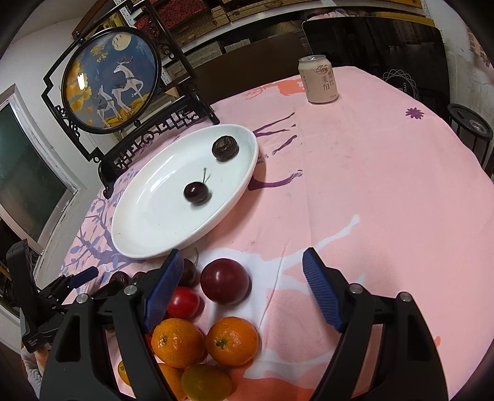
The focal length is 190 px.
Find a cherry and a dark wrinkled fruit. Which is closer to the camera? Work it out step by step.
Cherry: at (195, 192), depth ~ 22.2 cm
Dark wrinkled fruit: at (225, 149), depth ~ 27.0 cm
Depths: 22.2 < 27.0
Closer: cherry
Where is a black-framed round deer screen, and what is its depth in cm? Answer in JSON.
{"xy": [115, 89], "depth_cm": 34.6}
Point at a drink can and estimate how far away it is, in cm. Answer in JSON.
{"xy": [319, 78], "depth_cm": 26.5}
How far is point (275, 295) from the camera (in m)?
0.134
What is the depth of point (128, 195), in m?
0.302
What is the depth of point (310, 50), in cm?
73.9
